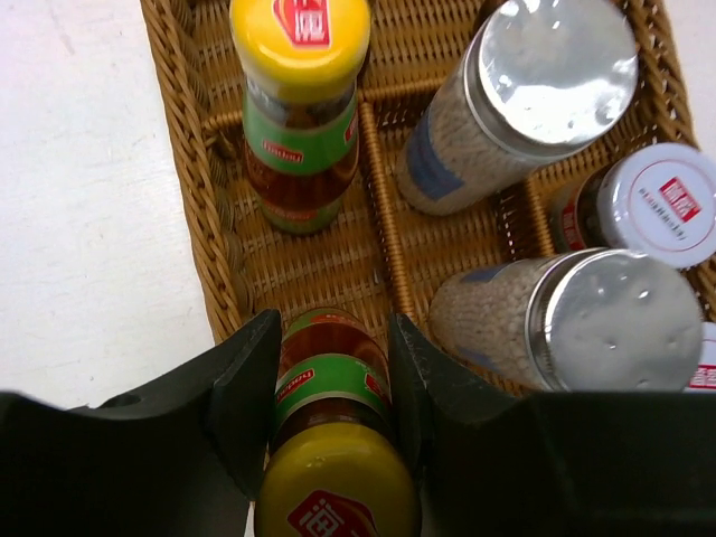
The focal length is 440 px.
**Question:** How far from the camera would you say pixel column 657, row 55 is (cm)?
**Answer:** 25.8 cm

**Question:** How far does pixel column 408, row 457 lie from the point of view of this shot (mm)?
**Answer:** 89 mm

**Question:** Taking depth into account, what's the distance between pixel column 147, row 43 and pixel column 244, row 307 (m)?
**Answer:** 0.193 m

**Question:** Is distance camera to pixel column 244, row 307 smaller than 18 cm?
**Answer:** No

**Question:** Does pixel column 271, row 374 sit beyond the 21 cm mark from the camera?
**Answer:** No

